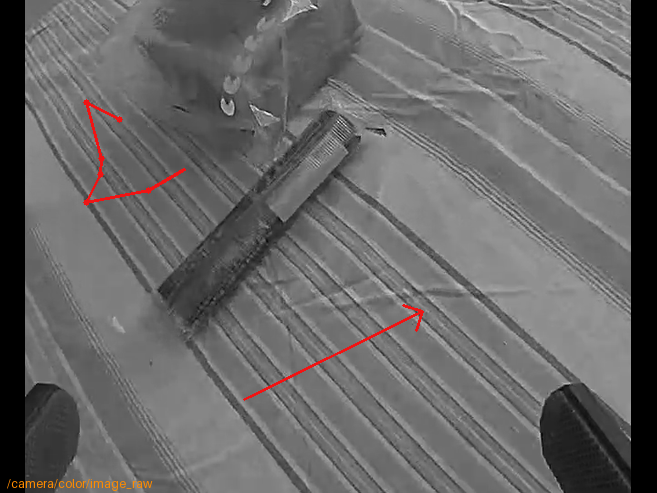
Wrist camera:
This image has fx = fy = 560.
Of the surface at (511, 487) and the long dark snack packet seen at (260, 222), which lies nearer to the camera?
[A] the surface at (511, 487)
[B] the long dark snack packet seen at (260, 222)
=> [A] the surface at (511, 487)
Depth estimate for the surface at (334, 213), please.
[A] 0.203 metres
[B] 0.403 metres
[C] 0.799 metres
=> [A] 0.203 metres
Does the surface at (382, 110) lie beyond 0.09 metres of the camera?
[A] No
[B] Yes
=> [B] Yes
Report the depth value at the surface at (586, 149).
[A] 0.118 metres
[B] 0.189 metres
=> [B] 0.189 metres
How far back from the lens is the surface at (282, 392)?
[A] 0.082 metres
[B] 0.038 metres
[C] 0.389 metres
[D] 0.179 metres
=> [D] 0.179 metres
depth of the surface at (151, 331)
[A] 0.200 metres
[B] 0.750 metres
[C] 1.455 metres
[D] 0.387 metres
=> [A] 0.200 metres
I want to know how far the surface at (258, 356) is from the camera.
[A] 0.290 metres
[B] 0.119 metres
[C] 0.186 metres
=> [C] 0.186 metres
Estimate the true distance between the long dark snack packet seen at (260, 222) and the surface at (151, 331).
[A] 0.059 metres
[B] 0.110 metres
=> [A] 0.059 metres
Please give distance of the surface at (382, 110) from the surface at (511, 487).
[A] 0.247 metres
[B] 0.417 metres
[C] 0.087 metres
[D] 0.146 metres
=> [D] 0.146 metres
